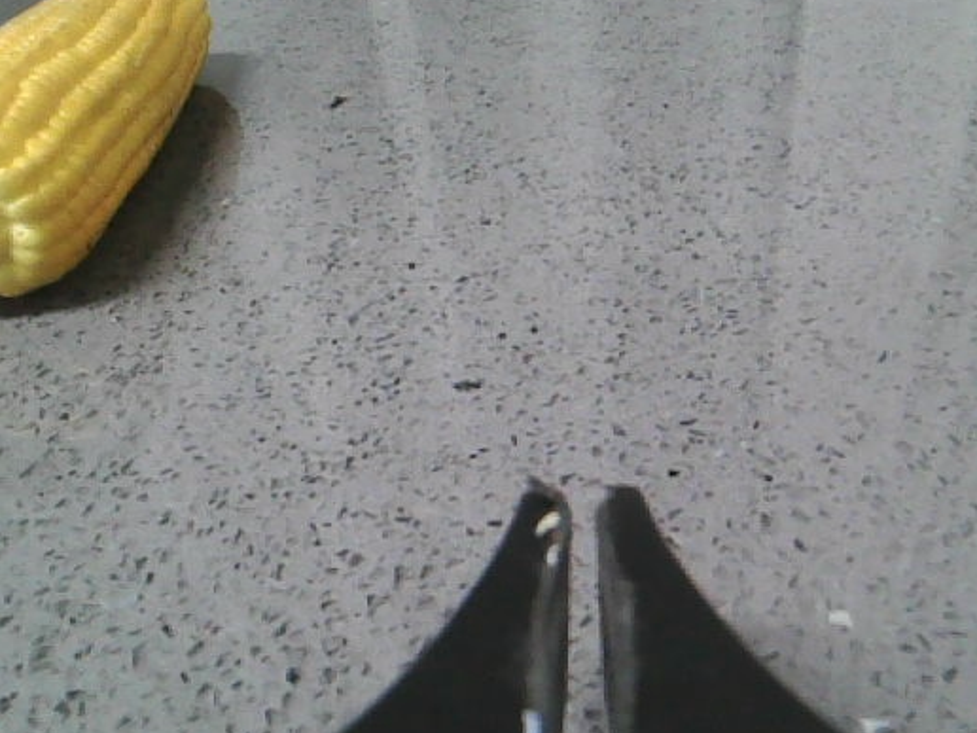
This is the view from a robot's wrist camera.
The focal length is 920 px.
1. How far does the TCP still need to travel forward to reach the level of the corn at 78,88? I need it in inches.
approx. 5.3in
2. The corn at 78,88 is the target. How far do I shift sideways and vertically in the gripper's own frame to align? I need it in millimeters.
122mm to the left, 39mm up
